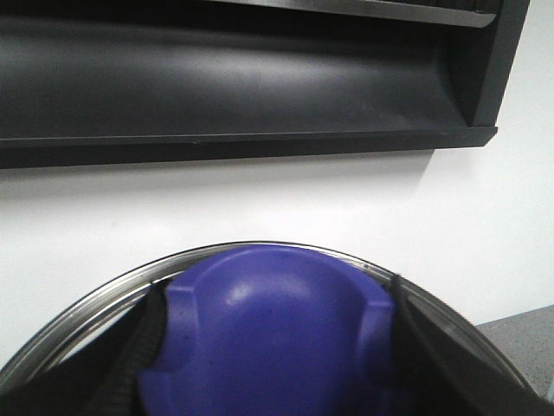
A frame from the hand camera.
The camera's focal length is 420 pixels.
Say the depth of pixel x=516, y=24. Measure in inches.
approx. 16.2 in

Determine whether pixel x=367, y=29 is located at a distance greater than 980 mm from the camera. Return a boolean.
false

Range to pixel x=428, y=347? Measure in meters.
approx. 0.075 m

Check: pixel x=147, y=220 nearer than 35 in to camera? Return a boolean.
true

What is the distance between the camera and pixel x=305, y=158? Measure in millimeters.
approx. 462 mm

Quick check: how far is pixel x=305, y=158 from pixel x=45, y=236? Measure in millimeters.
approx. 262 mm

